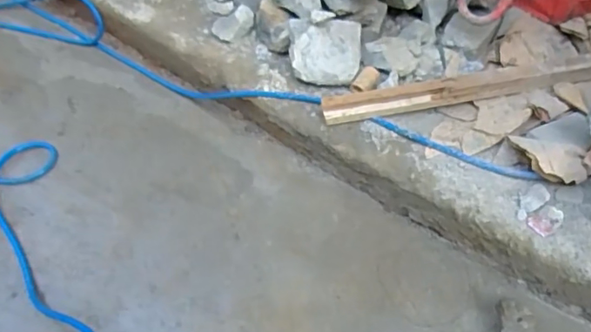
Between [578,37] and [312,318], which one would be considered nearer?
[312,318]

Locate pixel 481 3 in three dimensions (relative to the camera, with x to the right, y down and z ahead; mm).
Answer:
(607, -524, 1588)

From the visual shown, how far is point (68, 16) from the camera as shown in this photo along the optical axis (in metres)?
2.125

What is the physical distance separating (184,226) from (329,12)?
0.799 metres

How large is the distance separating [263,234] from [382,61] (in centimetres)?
68.1

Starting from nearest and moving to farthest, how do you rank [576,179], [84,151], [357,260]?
[576,179]
[357,260]
[84,151]

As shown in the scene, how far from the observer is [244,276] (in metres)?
1.517

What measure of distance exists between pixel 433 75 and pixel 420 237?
1.802 ft

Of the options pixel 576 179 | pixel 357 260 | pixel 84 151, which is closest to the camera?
pixel 576 179

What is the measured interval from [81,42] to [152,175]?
72.1cm

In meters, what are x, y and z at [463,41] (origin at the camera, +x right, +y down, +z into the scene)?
(0.579, -0.426, 1.688)

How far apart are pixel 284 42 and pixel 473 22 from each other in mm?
626

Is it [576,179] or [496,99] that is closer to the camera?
[576,179]

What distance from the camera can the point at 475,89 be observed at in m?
1.532

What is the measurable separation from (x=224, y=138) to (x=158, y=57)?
1.452 ft

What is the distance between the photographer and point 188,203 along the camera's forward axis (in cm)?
166.7

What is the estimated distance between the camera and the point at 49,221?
5.352ft

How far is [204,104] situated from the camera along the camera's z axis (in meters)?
1.886

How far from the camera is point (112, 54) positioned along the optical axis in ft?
6.710

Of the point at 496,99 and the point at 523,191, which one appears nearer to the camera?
the point at 523,191

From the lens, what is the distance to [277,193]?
167.7 centimetres

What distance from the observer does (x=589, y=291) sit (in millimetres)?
1281

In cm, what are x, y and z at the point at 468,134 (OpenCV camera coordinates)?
(52.9, -9.6, 150.2)
